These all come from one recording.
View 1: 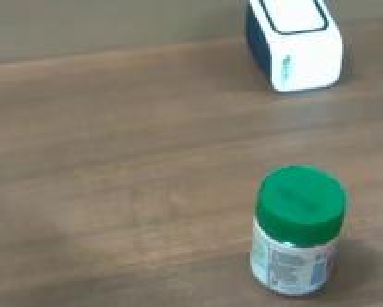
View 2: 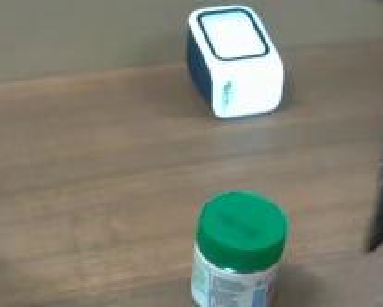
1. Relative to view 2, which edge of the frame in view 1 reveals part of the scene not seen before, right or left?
Left.
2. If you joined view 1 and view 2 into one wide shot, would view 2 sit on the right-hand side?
Yes.
